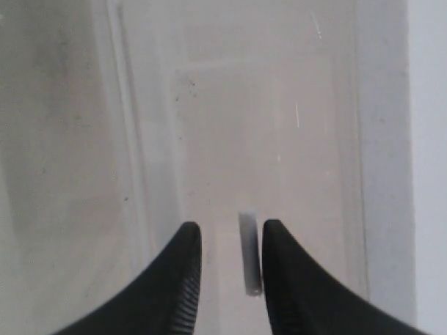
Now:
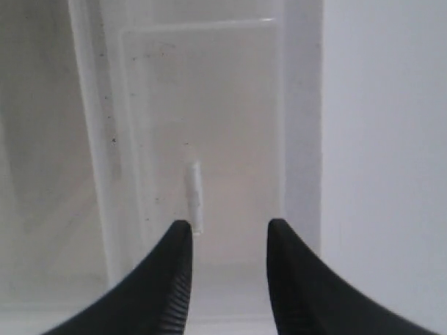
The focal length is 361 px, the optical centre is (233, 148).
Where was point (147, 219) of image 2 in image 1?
hidden
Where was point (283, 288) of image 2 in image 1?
on the gripper
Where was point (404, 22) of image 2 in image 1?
out of view
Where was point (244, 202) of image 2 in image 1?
hidden
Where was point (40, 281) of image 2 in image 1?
out of view
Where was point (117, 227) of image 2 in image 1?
hidden
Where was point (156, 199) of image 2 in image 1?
hidden
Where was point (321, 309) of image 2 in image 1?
on the gripper
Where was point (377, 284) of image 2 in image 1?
out of view
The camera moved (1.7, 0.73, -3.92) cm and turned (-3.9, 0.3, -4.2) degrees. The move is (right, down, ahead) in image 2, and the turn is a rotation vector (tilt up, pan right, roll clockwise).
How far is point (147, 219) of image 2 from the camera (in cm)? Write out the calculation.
Match in image 1: hidden, so can't triangulate
Depth ≈ 17.0 cm
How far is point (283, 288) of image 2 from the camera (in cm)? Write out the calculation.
Match in image 1: it moves with the camera, so can't triangulate
Depth ≈ 9.4 cm
